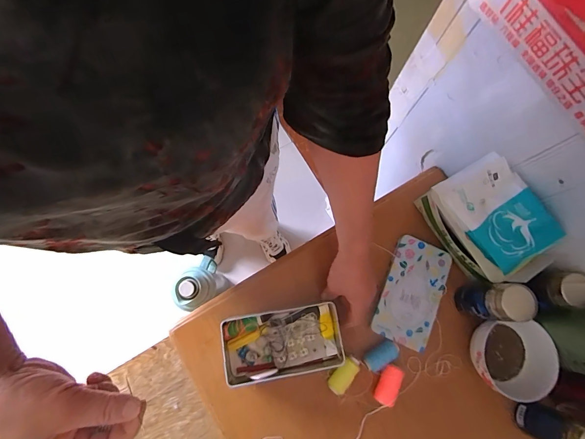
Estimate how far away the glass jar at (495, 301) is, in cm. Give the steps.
Edges: (453, 298), (538, 304)
Actual span ≈ 12.0 cm
Span in the image = √((538 − 453)² + (304 − 298)²) = 85 px
Focal length ≈ 310 px
Distance = focal length × actual span ÷ span in the image = 310 × 12.0 ÷ 85 = 43.8 cm
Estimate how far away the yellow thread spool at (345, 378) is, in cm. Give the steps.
Edges: (356, 359), (332, 391)
Actual span ≈ 5.9 cm
Span in the image = √((356 − 332)² + (391 − 359)²) = 40 px
Distance = focal length × actual span ÷ span in the image = 310 × 5.9 ÷ 40 = 45.7 cm
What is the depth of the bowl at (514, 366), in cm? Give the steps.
Edges: (471, 361), (559, 361)
Actual span ≈ 13.0 cm
Span in the image = 559 − 471 = 88 px
Distance = focal length × actual span ÷ span in the image = 310 × 13.0 ÷ 88 = 45.8 cm
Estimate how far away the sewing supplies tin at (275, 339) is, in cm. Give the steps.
Edges: (222, 354), (340, 331)
Actual span ≈ 17.2 cm
Span in the image = √((340 − 222)² + (354 − 331)²) = 120 px
Distance = focal length × actual span ÷ span in the image = 310 × 17.2 ÷ 120 = 44.4 cm
